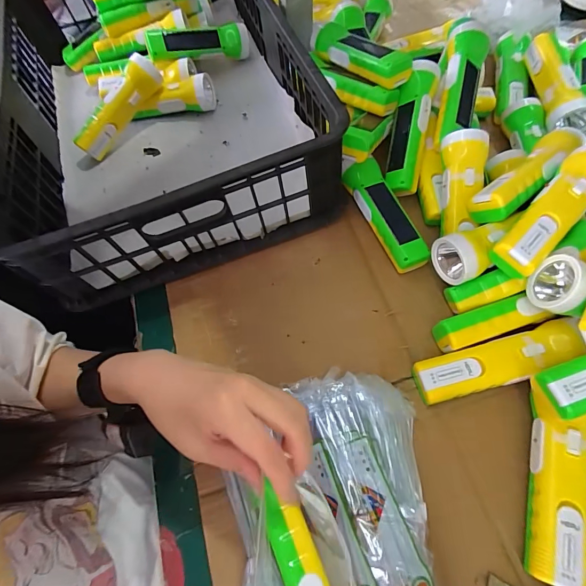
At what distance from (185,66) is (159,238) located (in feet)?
1.285

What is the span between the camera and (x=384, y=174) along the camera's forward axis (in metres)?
0.476

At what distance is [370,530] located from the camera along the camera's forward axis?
0.297 meters

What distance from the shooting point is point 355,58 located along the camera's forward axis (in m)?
0.482

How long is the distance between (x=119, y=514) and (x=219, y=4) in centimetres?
89.4

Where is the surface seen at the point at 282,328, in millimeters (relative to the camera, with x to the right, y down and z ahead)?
(-13, 42, 422)

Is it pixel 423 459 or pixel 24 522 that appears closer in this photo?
pixel 24 522

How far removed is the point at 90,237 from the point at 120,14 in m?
0.504

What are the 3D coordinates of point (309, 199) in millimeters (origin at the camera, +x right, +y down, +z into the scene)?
(20, -113, 435)

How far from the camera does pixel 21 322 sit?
331mm

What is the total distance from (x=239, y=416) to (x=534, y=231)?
1.045 ft

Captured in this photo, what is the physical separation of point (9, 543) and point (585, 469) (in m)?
0.440

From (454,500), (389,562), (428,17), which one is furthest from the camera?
(428,17)

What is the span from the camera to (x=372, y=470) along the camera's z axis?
0.317 metres

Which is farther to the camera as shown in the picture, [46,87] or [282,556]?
[46,87]

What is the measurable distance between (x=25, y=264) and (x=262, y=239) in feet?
0.853

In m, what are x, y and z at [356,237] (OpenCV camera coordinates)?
(0.082, -0.073, 0.469)

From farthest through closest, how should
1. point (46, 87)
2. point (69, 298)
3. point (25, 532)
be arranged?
point (46, 87) > point (69, 298) > point (25, 532)

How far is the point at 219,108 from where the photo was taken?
60.8 centimetres

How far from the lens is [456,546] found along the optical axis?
316 millimetres

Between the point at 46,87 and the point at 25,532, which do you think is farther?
the point at 46,87

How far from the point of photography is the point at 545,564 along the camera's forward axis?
284mm

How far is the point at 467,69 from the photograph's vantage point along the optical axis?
46.4 centimetres
